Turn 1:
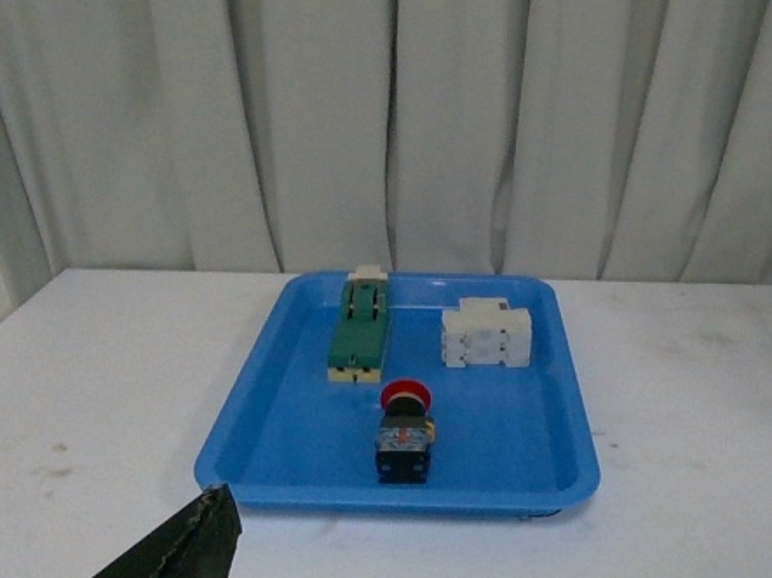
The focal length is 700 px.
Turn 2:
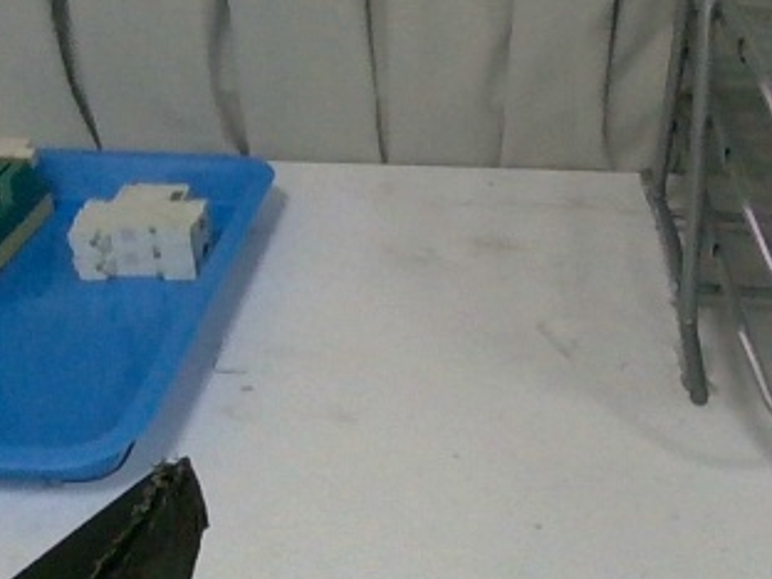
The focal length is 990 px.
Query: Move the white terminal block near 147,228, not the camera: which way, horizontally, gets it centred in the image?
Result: Right
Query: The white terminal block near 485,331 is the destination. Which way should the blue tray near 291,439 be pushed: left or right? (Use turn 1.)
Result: Right
